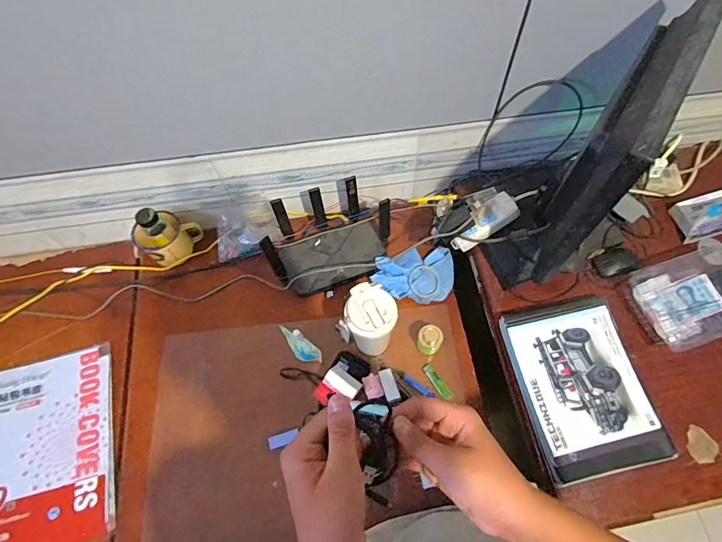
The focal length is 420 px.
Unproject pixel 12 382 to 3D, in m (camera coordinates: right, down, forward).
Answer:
(-0.667, 0.214, 0.848)

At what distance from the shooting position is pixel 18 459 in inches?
31.21

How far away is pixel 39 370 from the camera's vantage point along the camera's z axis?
2.830ft

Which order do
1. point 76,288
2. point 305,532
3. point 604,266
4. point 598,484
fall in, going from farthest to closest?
point 76,288
point 604,266
point 598,484
point 305,532

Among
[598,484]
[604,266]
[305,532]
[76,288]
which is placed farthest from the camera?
[76,288]

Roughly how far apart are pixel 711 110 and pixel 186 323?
1.23 meters

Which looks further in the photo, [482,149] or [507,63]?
[482,149]

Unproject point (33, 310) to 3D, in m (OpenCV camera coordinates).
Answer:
(-0.668, 0.081, 0.901)

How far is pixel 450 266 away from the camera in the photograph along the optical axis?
2.971ft

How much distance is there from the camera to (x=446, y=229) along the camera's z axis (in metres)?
0.77

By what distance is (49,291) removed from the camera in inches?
34.63

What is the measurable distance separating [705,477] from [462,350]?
1.458 ft

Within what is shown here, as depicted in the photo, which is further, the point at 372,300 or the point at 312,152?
the point at 312,152

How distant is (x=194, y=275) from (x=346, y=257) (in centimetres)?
33.9

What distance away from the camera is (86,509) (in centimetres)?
75.5

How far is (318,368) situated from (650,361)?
24.36 inches

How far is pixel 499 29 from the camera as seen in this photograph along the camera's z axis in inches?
25.84

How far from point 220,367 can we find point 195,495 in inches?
8.85

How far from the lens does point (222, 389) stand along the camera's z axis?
0.83 meters

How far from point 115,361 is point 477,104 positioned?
0.87 m

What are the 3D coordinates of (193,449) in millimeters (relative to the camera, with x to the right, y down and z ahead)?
(-305, 329, 789)

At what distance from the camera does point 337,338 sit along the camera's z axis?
83.5cm

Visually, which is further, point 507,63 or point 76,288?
point 76,288
